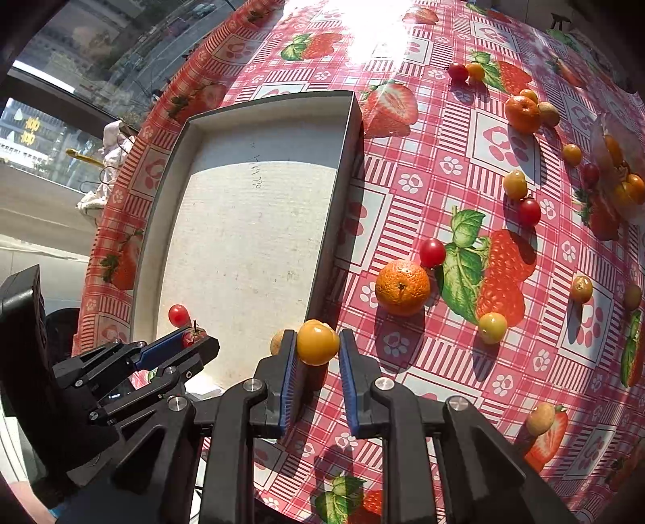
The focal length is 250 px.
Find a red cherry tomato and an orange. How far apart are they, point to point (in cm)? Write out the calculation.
Red cherry tomato: at (433, 252), depth ≈ 15.2 cm
Orange: at (402, 290), depth ≈ 14.4 cm
Offset across the image ≈ 3.6 cm
Depth offset = 15.2 - 14.4 = 0.8 cm
Straight-line distance = √(offset across the image² + depth offset²) = √(3.6² + 0.8²) = 3.7 cm
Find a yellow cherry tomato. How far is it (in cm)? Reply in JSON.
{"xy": [491, 324], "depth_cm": 13.3}
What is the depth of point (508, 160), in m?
0.149
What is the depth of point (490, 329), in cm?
13.3
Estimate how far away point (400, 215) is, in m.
0.178
